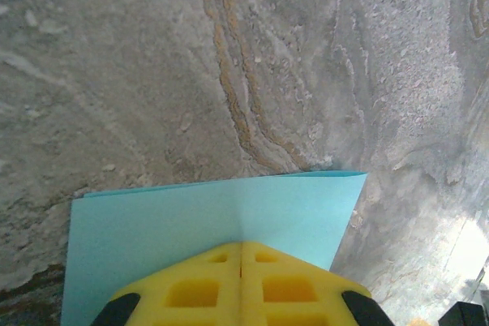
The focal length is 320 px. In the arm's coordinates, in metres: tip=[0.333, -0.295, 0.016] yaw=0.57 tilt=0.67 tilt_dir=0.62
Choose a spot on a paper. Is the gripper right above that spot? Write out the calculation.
Paper: pixel (129, 233)
Spot straight below the gripper: (235, 257)
Gap right in the image: about -0.028 m
Gap up in the image: about 0.024 m
Image right, in the arm's axes = (cos(yaw), sin(yaw)) = (cos(0.57), sin(0.57)) = (0.842, 0.540)
Image up, in the arm's axes = (-sin(yaw), cos(yaw)) = (-0.540, 0.842)
Move = gap right * image right + gap up * image up = -0.028 * (0.842, 0.540) + 0.024 * (-0.540, 0.842) = (-0.037, 0.005) m
New position = tip + move = (0.333, -0.295) + (-0.037, 0.005) = (0.296, -0.290) m
Distance to move = sqrt((-0.037)^2 + 0.005^2) = 0.037 m
Lined up (within 0.02 m)? 0.037 >= 0.02, so no
